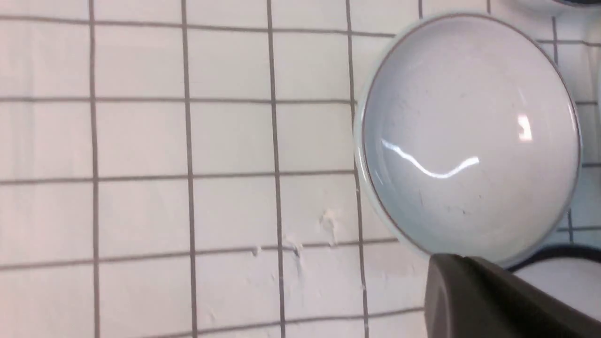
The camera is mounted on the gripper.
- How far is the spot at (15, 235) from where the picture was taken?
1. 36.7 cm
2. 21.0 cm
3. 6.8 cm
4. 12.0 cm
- 2
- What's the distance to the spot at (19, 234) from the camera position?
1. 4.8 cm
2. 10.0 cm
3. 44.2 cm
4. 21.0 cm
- 4
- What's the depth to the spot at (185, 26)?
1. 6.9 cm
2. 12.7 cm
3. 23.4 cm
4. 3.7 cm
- 3
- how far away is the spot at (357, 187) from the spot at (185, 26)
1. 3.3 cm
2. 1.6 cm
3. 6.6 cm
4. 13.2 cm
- 4
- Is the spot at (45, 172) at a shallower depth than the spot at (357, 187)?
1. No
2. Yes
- 2
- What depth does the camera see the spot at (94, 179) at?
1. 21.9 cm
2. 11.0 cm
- 1
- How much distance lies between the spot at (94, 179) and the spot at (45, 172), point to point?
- 2.3 cm
